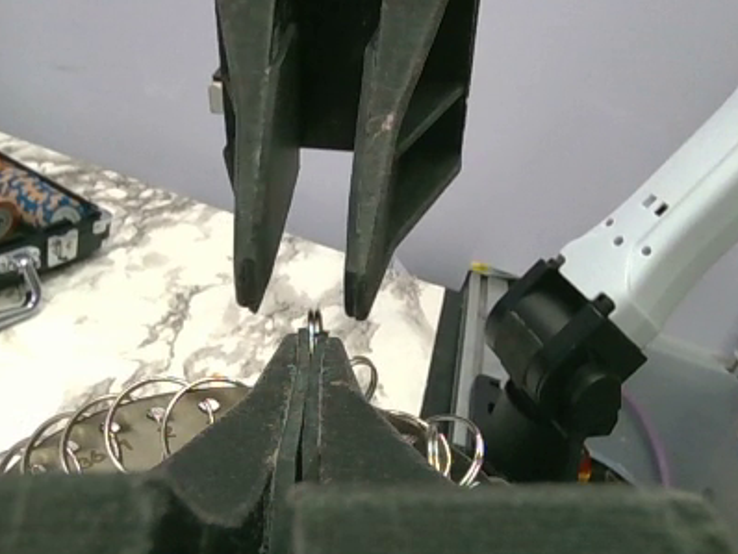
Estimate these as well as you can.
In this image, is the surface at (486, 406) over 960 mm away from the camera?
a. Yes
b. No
b. No
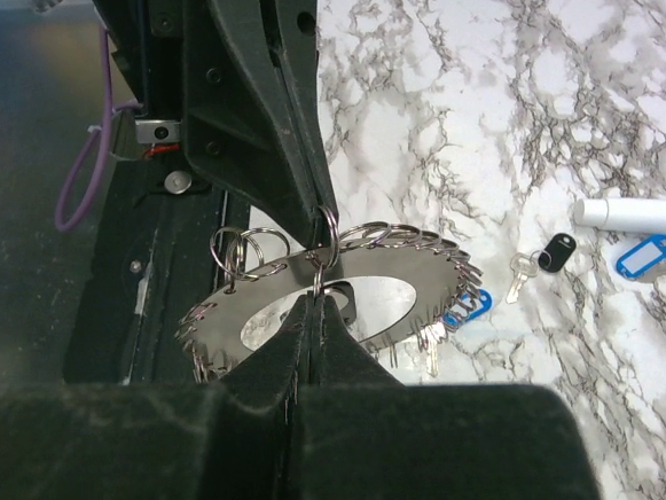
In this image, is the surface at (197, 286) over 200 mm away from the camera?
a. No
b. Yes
b. Yes
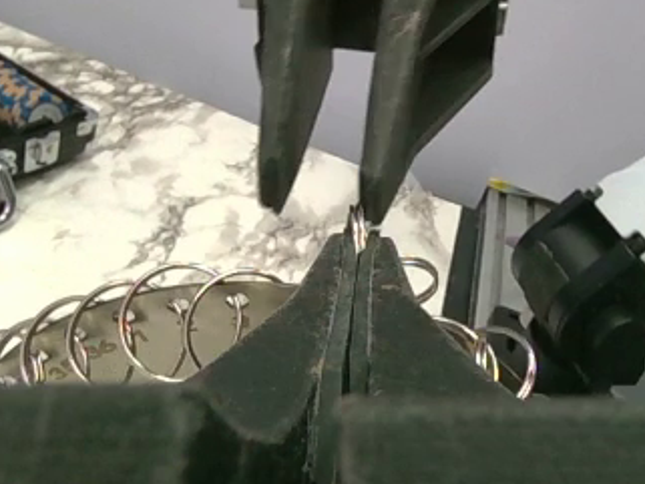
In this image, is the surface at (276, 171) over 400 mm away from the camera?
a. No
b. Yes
a. No
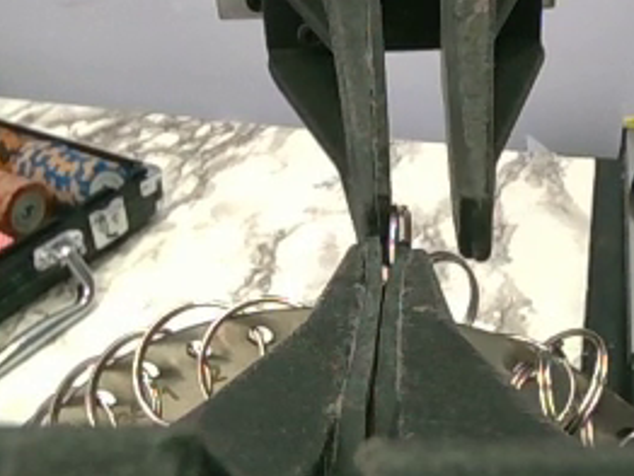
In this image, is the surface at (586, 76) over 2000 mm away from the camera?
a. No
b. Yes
a. No
